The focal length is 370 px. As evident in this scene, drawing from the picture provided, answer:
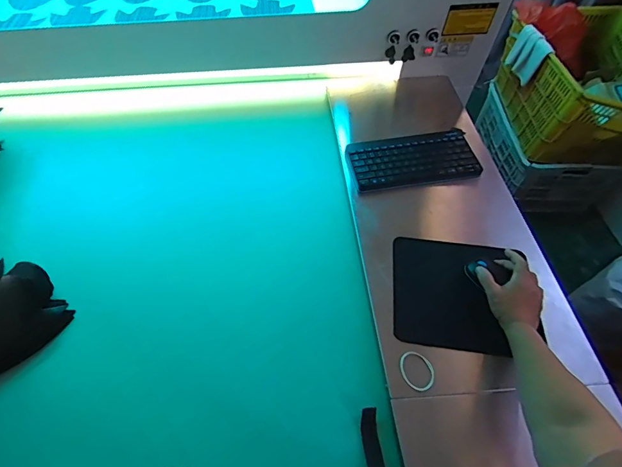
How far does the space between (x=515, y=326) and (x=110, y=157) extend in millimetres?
954

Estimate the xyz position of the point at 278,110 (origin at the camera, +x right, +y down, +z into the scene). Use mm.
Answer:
(-91, -333, 994)

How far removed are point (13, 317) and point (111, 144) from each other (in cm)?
47.2

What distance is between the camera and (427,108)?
3.581ft

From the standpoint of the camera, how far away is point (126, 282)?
0.855 m

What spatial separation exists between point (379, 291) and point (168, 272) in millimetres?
512

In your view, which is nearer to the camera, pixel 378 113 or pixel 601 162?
pixel 378 113

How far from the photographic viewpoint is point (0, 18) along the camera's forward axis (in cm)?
129.5

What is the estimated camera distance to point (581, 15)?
162.0 centimetres

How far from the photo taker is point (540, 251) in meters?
0.779

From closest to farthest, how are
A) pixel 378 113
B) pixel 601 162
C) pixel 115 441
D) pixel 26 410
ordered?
1. pixel 26 410
2. pixel 115 441
3. pixel 378 113
4. pixel 601 162

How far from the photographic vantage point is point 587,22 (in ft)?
5.506

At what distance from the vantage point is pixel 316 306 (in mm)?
890

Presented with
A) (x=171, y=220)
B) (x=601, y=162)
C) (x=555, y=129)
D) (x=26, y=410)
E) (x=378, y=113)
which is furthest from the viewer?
(x=601, y=162)

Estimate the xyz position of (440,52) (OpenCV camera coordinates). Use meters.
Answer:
(0.349, -0.493, 1.020)

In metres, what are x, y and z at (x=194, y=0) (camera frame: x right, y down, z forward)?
(-0.457, -0.915, 1.395)

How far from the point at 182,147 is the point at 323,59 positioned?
0.530 metres

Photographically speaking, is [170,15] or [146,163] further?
[170,15]

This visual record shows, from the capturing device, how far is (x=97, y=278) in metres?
0.824

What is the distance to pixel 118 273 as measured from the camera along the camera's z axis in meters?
0.852

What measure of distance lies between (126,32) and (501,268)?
1.381 metres

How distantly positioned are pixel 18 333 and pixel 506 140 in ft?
6.448

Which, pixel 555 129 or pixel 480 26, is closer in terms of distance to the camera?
pixel 480 26
